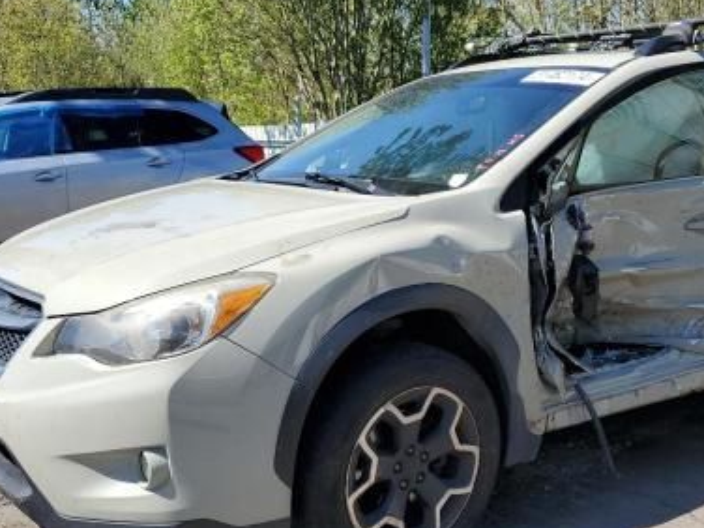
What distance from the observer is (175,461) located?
291 cm

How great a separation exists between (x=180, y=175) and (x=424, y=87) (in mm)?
5745

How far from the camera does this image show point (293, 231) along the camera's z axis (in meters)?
3.27

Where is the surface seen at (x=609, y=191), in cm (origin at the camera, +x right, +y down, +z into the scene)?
(102, -29, 397)

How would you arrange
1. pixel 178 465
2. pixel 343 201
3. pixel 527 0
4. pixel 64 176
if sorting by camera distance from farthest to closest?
pixel 527 0 > pixel 64 176 > pixel 343 201 > pixel 178 465

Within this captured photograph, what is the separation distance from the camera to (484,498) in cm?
344

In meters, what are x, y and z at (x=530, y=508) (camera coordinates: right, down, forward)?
(0.70, 0.96, 3.91)

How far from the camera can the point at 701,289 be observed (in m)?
4.26

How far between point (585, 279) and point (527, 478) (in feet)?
3.04

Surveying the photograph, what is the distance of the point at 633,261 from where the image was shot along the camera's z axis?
4.05 metres

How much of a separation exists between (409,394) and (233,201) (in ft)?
3.66

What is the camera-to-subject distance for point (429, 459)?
332 centimetres

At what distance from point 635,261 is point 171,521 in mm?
2153

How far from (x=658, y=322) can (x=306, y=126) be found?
65.9 feet

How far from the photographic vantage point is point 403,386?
3.20m

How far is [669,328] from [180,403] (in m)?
2.28

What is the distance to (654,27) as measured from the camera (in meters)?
4.66

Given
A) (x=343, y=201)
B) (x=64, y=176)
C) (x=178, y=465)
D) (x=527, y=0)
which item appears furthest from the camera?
(x=527, y=0)

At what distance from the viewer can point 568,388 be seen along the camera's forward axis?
3736 millimetres

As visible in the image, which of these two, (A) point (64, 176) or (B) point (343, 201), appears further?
(A) point (64, 176)

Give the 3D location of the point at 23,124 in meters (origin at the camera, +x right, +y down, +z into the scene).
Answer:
(-3.10, -1.31, 9.99)

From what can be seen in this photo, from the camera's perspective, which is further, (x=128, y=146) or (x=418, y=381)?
(x=128, y=146)

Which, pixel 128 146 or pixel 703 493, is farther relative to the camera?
pixel 128 146
